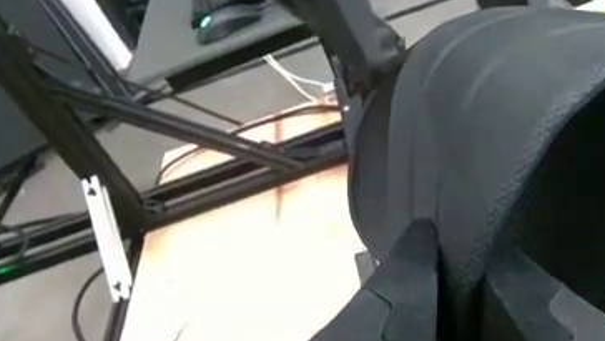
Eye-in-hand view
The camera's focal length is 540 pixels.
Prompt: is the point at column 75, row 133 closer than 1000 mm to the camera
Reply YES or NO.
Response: YES

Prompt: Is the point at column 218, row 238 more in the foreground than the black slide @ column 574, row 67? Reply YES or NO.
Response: NO

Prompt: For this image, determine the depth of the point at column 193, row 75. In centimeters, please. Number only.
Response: 107

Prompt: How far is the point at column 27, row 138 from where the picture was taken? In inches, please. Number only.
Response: 127

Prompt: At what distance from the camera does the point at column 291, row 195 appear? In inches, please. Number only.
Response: 29

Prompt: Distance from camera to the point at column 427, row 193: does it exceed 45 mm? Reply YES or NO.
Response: YES

